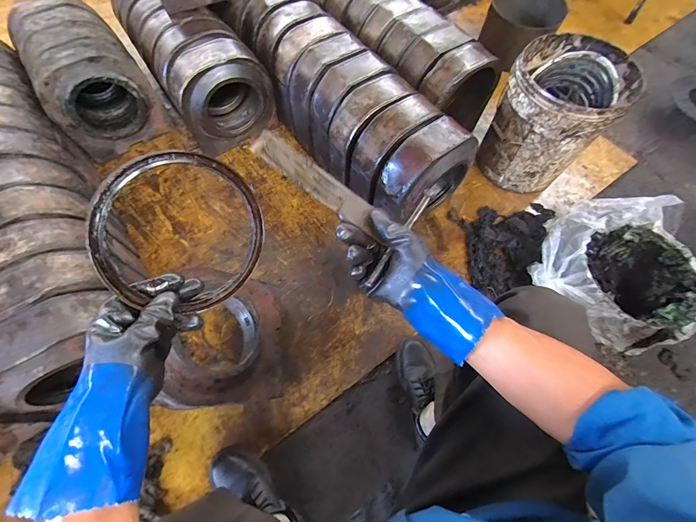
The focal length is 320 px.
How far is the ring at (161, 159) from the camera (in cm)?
38.9
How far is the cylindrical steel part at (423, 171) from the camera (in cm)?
86.1
